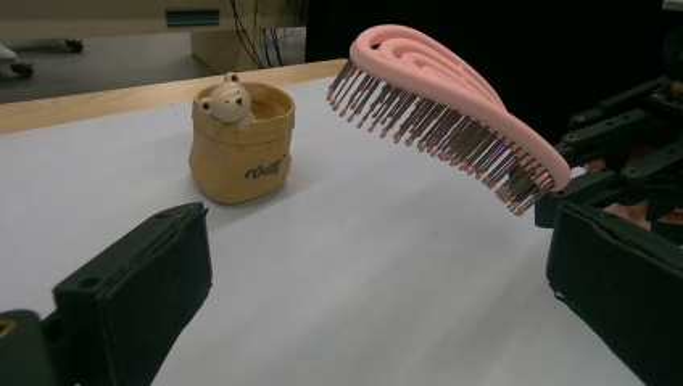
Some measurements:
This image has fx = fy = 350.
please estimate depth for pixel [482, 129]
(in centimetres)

around 13.4 centimetres

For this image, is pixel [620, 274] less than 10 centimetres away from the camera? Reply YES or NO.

YES

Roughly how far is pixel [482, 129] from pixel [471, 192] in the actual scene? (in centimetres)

around 26.3 centimetres

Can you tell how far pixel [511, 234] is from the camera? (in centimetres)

around 33.9 centimetres

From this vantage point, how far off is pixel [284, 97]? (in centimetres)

around 29.7 centimetres

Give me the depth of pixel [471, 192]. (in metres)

around 0.381 metres

